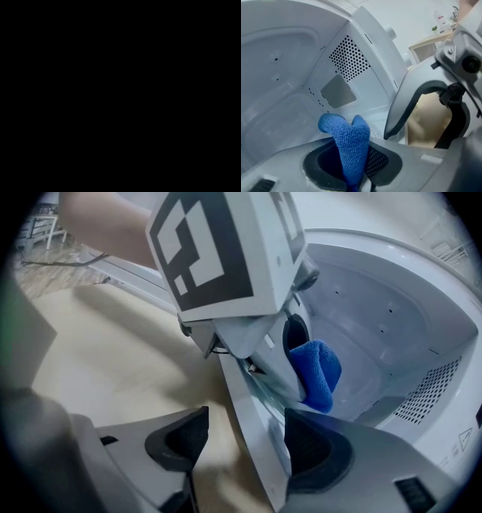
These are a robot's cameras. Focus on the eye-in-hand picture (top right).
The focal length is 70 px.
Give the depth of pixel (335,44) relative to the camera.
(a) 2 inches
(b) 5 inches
b
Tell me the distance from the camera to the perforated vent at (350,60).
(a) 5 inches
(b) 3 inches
a
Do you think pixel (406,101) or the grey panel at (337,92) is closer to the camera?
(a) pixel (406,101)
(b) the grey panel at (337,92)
a
